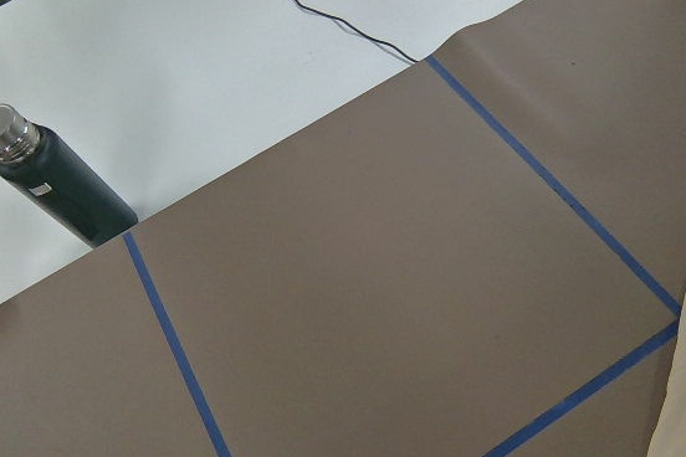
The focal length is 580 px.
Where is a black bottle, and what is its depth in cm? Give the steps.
Pixel: (29, 154)
Opposite edges: (29, 197), (74, 152)
Span in the image = √((74 - 29)² + (197 - 152)²) = 64 px
Actual span ≈ 6.6 cm
Distance from the camera = focal length · actual span / span in the image = 580 · 6.6 / 64 = 59.8 cm
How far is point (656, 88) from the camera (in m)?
0.618
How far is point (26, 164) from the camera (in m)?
0.583
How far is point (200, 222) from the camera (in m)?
0.624
